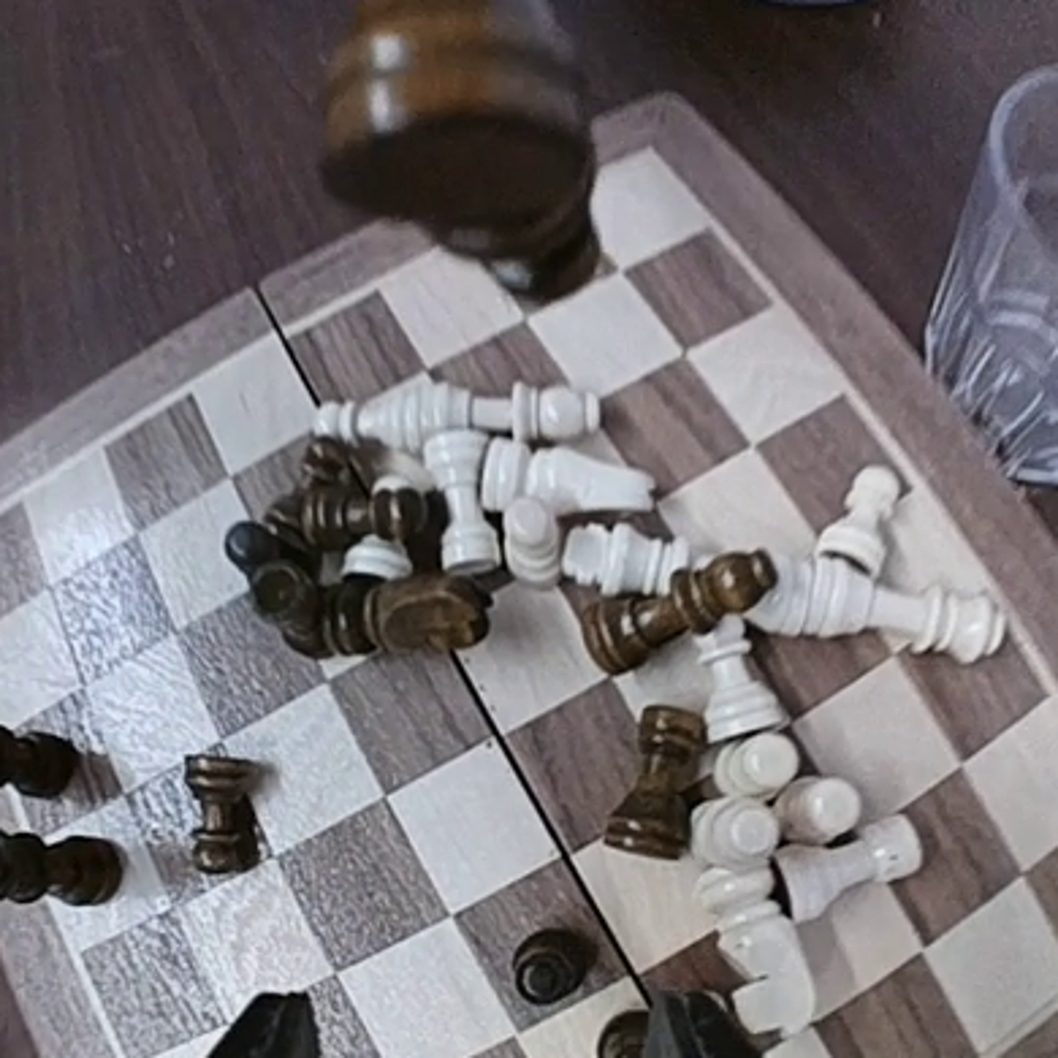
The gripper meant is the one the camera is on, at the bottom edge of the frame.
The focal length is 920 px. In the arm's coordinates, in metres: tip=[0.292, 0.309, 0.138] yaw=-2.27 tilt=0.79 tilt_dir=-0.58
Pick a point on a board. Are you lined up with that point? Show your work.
Board: at (432, 807)
Spot straight below the gripper: (535, 972)
Error right in the image ≈ -0.022 m
Error up in the image ≈ 0.037 m
Image right, in the arm's axes = (cos(yaw), sin(yaw)) = (cos(-2.27), sin(-2.27)) = (-0.644, -0.765)
Image up, in the arm's axes = (-sin(yaw), cos(yaw)) = (0.765, -0.644)
Move = error right · image right + error up · image up = -0.022 · (-0.644, -0.765) + 0.037 · (0.765, -0.644) = (0.042, -0.007) m
New position = tip + move = (0.292, 0.309) + (0.042, -0.007) = (0.334, 0.302) m
Length of the move = √(0.042² + (-0.007)²) = 0.043 m
Lined up (within 0.02 m)? 0.043 ≥ 0.02, so no
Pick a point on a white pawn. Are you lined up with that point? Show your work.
White pawn: at (817, 874)
Spot straight below the gripper: (535, 972)
Error right in the image ≈ 0.058 m
Error up in the image ≈ 0.018 m
Image right, in the arm's axes = (cos(yaw), sin(yaw)) = (cos(-2.27), sin(-2.27)) = (-0.644, -0.765)
Image up, in the arm's axes = (-sin(yaw), cos(yaw)) = (0.765, -0.644)
Move = error right · image right + error up · image up = 0.058 · (-0.644, -0.765) + 0.018 · (0.765, -0.644) = (-0.024, -0.056) m
New position = tip + move = (0.292, 0.309) + (-0.024, -0.056) = (0.268, 0.253) m
Length of the move = √((-0.024)² + (-0.056)²) = 0.061 m
Lined up (within 0.02 m)? 0.061 ≥ 0.02, so no
